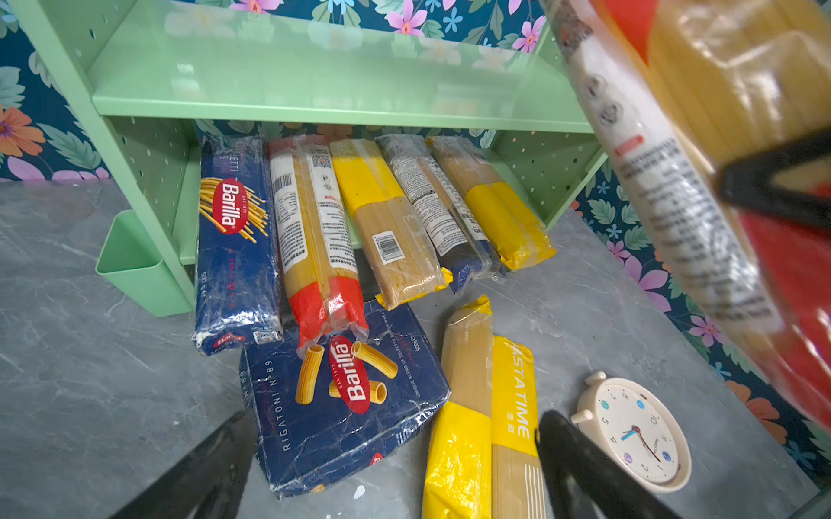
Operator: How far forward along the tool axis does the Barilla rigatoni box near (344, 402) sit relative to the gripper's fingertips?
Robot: 150 millimeters
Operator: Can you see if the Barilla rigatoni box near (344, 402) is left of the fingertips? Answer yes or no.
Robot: yes
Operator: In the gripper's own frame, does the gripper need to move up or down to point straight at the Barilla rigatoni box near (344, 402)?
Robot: down
